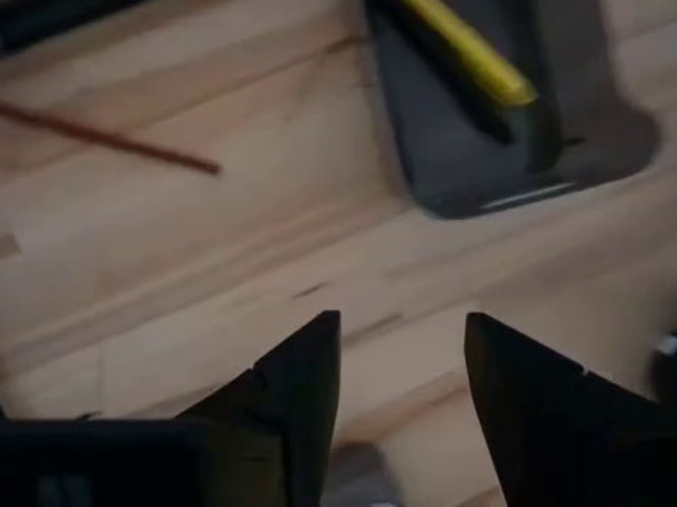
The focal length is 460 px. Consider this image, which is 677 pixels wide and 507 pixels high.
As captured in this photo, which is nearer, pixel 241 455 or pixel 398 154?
pixel 241 455

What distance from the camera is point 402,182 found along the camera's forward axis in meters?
0.300

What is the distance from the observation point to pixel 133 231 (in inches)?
11.55

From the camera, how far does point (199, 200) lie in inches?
11.58

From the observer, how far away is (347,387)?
0.308 m

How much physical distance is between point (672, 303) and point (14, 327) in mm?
445

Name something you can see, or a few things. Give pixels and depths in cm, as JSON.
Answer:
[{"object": "brown pencil", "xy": [79, 130], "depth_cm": 28.7}, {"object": "yellow pen", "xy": [468, 51], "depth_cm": 28.1}]

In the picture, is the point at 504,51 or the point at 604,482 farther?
the point at 504,51

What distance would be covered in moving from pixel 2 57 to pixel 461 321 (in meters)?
0.325

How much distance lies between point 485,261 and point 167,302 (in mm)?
212

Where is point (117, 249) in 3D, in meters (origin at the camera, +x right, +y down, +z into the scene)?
(-0.138, -0.002, 0.294)

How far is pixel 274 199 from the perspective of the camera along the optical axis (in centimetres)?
29.6

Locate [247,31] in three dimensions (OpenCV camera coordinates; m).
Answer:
(-0.056, -0.138, 0.288)

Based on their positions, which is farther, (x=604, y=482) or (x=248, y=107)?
(x=248, y=107)

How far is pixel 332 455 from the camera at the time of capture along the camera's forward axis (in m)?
0.302

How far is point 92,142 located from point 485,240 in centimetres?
25.8

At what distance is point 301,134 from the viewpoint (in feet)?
0.965

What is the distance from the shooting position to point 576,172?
0.887 ft
